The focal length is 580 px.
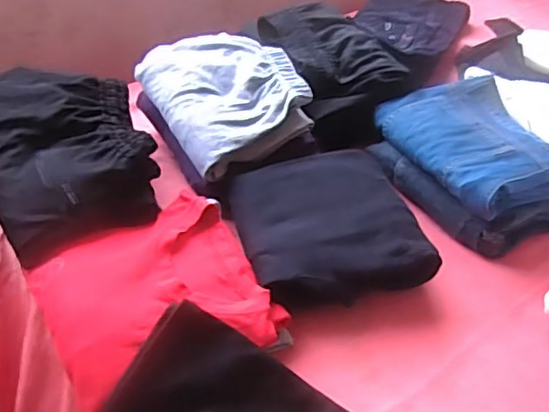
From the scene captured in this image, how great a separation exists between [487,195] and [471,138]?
0.371 ft

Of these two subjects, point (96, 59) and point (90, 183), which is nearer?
point (90, 183)

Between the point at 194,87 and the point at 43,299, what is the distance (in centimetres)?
33.7

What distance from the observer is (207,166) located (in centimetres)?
72.5

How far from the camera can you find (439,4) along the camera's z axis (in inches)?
46.93

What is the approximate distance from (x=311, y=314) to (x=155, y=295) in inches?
7.30

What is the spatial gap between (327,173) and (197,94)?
0.672ft

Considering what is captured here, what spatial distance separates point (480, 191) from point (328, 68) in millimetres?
303

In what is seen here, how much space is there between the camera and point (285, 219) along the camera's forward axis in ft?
2.313

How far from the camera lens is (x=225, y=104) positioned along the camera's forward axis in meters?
0.769

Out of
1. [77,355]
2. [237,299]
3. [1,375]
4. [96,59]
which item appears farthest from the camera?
[96,59]

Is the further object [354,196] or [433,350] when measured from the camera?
[354,196]

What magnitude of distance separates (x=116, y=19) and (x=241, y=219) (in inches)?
20.77

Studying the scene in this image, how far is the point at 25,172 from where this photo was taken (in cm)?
67.4

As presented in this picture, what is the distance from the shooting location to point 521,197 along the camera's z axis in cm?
74.0

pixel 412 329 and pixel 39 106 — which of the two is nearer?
pixel 412 329

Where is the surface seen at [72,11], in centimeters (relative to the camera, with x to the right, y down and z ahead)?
(-33.8, -32.3, 99.8)

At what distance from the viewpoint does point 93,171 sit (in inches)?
25.80

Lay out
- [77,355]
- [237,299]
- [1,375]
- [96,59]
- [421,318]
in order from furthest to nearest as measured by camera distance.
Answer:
[96,59]
[1,375]
[421,318]
[237,299]
[77,355]

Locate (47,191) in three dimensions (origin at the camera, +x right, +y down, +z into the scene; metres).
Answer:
(-0.251, -0.015, 0.646)

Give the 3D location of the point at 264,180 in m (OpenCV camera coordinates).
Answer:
(-0.011, -0.031, 0.725)

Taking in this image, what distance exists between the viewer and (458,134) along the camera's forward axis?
0.775 metres

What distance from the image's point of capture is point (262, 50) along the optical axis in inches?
32.38
